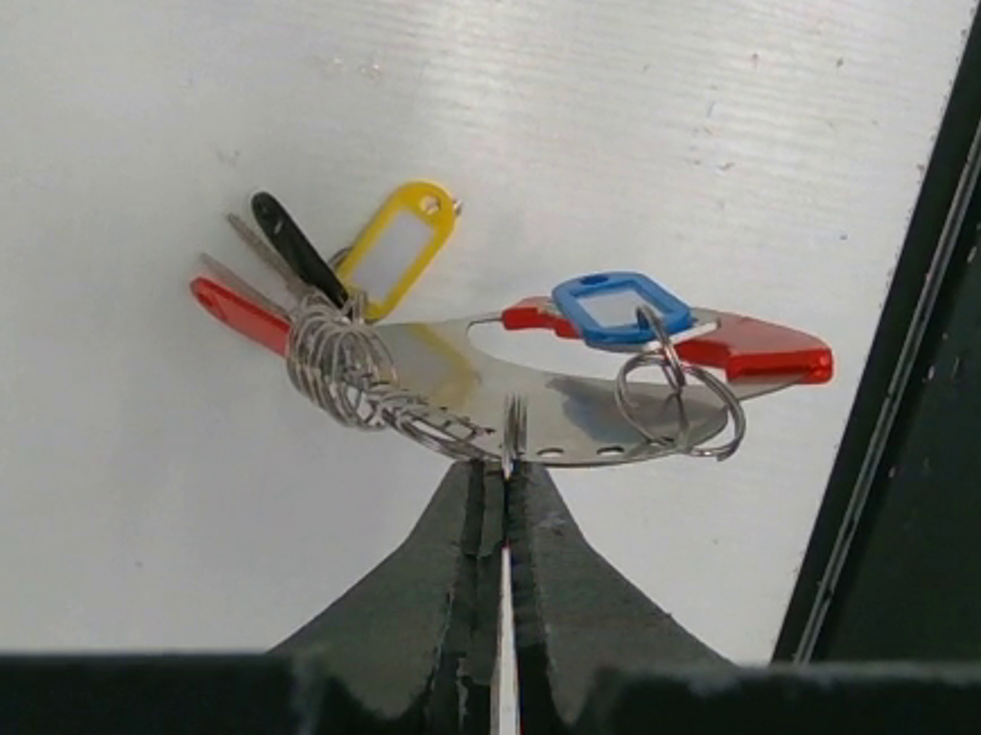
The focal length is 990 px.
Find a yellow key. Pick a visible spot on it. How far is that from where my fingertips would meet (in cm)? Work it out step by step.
Where the fingertips would meet: at (509, 485), depth ≈ 14.9 cm
Yellow key: at (410, 229), depth ≈ 31.9 cm
Ahead = object depth - fingertip depth = 31.9 - 14.9 = 17.0 cm
Right of the fingertips ≈ -3.4 cm
Down from the fingertips ≈ -6.2 cm
Total distance = √(ahead² + right² + down²) = √(17.0² + (-3.4)² + (-6.2)²) = 18.4 cm
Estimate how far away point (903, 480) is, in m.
0.369
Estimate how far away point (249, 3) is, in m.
0.294
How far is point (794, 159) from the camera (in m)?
0.330
